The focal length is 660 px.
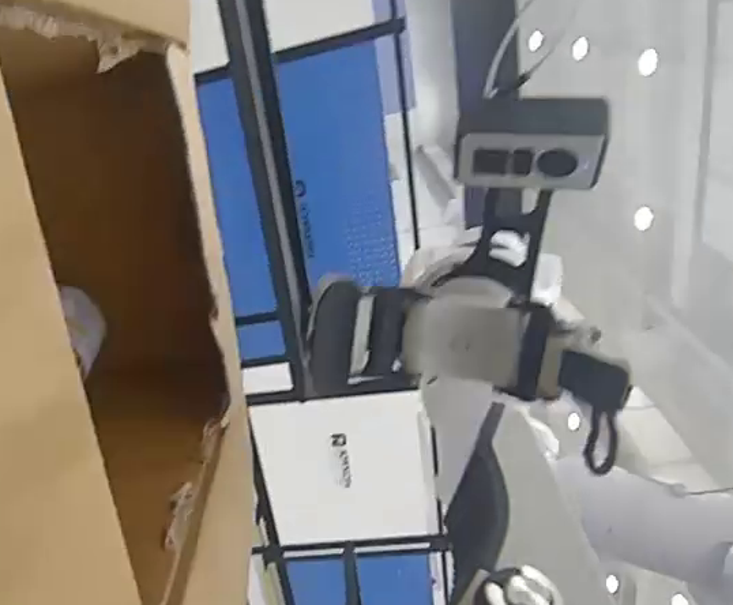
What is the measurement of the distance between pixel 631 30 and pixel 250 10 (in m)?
5.544

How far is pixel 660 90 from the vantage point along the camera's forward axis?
5895 mm

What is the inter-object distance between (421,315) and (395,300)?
15 millimetres

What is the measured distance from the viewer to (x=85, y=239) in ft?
1.370

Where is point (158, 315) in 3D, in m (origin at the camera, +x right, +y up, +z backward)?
(-0.138, -0.007, -0.432)

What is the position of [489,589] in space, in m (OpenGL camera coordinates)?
(0.016, -0.037, -0.089)

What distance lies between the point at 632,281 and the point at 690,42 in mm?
1850

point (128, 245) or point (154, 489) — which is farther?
point (128, 245)

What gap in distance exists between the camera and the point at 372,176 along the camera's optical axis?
126.23 inches

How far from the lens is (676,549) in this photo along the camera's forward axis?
0.634 m

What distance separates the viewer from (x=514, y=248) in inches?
16.61

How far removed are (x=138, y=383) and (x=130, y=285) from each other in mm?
68

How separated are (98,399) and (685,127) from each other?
19.857 feet

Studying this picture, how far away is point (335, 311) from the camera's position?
0.323 metres

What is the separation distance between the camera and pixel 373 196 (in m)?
3.239

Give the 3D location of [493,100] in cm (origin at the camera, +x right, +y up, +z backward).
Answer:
(6.0, 9.9, -36.4)

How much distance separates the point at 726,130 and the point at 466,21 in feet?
16.686

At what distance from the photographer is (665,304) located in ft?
20.827

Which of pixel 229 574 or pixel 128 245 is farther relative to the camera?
pixel 128 245

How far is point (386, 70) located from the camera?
9.984 feet
